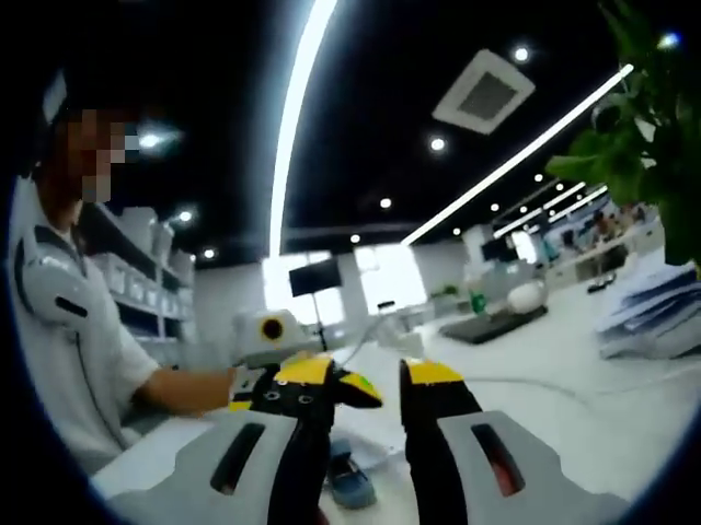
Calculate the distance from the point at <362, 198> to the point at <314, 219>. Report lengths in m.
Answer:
0.98 metres
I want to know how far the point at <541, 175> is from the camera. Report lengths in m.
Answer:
3.96 metres
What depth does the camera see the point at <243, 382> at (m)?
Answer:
0.18 metres
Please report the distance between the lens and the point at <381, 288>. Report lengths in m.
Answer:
5.09 metres
